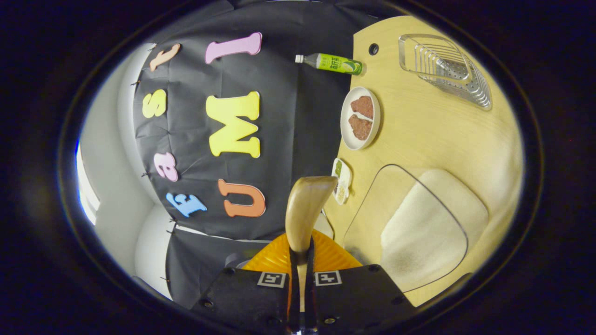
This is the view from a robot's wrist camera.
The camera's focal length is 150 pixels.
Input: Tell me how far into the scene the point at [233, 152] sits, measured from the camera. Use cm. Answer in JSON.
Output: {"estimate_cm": 72.9}
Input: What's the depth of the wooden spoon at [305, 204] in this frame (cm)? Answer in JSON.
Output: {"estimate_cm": 9.5}
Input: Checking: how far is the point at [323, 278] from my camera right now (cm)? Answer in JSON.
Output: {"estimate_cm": 5.9}
